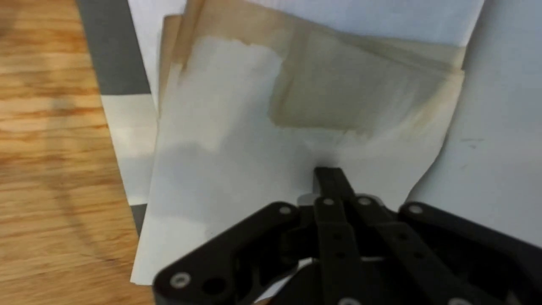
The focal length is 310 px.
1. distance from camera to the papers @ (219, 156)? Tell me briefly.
Approximately 15.2 centimetres.
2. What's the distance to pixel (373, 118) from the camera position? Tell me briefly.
Somewhere near 16.1 centimetres.
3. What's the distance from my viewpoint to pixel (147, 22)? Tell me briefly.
Maybe 11.1 centimetres.
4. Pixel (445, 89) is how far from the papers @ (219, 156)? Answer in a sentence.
I'd say 12.3 centimetres.
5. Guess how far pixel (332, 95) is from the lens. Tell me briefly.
Somewhere near 14.9 centimetres.
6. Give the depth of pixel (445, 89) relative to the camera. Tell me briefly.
16.4 centimetres from the camera.
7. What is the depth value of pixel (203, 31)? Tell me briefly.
12.1 centimetres, roughly.
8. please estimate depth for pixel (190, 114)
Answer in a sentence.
Pixel (190, 114) sits about 13.7 centimetres away.
